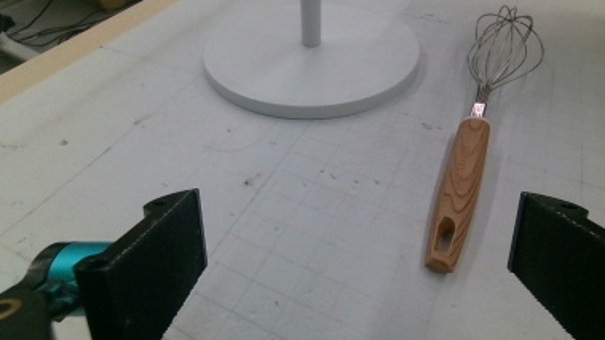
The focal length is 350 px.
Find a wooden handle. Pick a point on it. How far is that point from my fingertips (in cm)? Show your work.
Where the fingertips would meet: pixel (352, 211), depth ≈ 11.4 cm
Wooden handle: pixel (462, 177), depth ≈ 21.8 cm
Forward = object depth − fingertip depth = 21.8 − 11.4 = 10.4 cm
Right of the fingertips ≈ 7.8 cm
Down from the fingertips ≈ -1.4 cm
Distance = √(forward² + right² + down²) = √(10.4² + 7.8² + (-1.4)²) = 13.1 cm
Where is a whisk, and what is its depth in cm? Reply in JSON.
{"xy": [502, 61], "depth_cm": 34.3}
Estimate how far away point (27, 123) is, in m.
0.285
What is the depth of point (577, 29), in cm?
38.7
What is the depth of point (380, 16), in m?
0.379
